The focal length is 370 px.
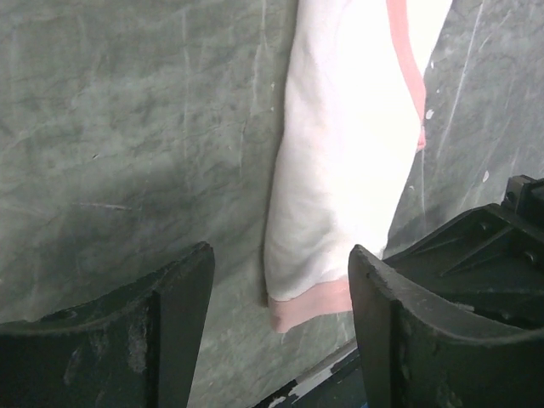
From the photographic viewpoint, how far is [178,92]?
0.131m

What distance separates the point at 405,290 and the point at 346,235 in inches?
3.25

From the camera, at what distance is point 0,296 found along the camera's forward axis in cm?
11.6

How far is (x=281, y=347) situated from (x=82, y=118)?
0.478ft

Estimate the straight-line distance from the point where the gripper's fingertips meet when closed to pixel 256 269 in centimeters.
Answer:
2.8

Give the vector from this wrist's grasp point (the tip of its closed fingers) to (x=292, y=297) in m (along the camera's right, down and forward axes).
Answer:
(0.007, 0.026, 0.023)

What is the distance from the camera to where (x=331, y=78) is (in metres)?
0.150

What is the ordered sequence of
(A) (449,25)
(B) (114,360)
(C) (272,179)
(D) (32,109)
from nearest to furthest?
(B) (114,360) → (D) (32,109) → (C) (272,179) → (A) (449,25)

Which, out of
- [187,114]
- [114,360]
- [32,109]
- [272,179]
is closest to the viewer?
[114,360]

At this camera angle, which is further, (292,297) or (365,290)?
(292,297)

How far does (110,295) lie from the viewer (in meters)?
0.093

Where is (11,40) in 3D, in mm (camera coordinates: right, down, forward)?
(-70, -44, 103)

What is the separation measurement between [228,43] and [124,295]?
96mm

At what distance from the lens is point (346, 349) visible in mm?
233

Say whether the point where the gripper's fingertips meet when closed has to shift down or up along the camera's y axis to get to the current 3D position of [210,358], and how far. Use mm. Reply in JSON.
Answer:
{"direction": "down", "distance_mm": 53}

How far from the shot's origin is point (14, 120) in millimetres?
107

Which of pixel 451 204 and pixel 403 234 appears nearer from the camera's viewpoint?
pixel 403 234

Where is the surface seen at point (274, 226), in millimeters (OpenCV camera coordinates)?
(1, 10, 166)

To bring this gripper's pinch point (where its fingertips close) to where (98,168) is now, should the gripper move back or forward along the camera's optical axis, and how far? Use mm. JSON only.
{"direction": "back", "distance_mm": 26}

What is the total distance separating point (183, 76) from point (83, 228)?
0.062 meters

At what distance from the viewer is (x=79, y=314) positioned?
7.8cm

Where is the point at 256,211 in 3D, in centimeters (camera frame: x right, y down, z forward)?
(-0.7, 0.3, 16.4)

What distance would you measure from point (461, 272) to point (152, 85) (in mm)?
161

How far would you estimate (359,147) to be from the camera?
0.166 m

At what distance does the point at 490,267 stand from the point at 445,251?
2.3cm

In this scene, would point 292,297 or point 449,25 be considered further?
point 449,25

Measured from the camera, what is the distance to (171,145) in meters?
0.135
